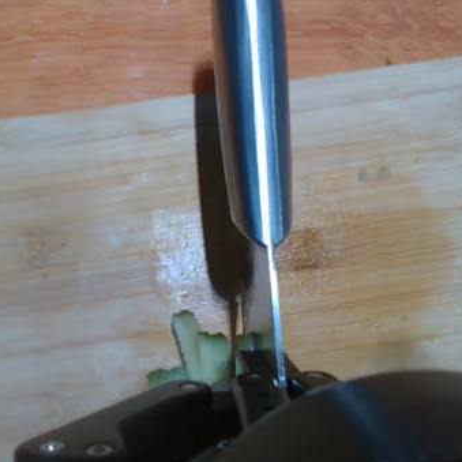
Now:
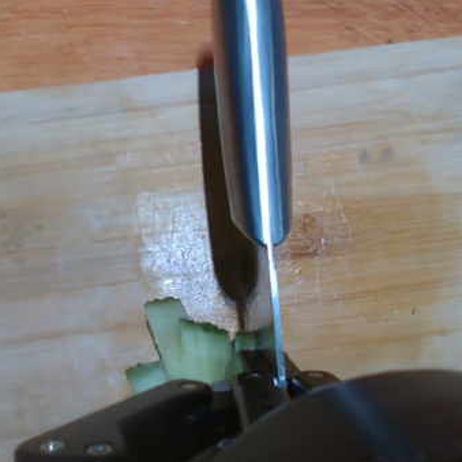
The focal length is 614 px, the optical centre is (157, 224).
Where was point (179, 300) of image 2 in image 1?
[191, 311]
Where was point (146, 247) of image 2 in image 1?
[161, 261]
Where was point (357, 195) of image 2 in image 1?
[356, 211]
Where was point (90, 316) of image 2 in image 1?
[111, 325]
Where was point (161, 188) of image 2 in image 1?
[174, 206]
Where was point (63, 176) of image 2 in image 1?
[83, 195]
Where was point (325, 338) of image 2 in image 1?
[325, 344]
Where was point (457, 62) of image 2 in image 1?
[449, 83]
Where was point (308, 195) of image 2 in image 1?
[310, 211]
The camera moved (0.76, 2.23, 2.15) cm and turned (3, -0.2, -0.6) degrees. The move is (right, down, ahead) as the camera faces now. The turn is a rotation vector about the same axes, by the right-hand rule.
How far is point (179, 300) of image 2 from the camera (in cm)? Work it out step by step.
In image 1: (191, 311)
Lens distortion: small
Corrected for the turn = (191, 311) rotated by (-3, 0.2, 0.6) degrees = (192, 344)
Shift in y = 344 − 300 = 44 px
Pixels from centre = 344 − 224 = 120 px
Depth = (focal length × move down − pixels from centre × move ahead) / shift = (614 × 2.23 − 120 × 2.15) / 44 = (1369.22 − 258) / 44 = 1111.22 / 44 = 25.3 cm
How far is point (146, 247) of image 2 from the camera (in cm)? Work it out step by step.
In image 1: (161, 261)
Lens distortion: small
Corrected for the turn = (161, 261) rotated by (-3, 0.2, 0.6) degrees = (163, 293)
Shift in y = 293 − 247 = 46 px
Pixels from centre = 293 − 224 = 69 px
Depth = (focal length × move down − pixels from centre × move ahead) / shift = (614 × 2.23 − 69 × 2.15) / 46 = (1369.22 − 148.35) / 46 = 1220.87 / 46 = 26.5 cm
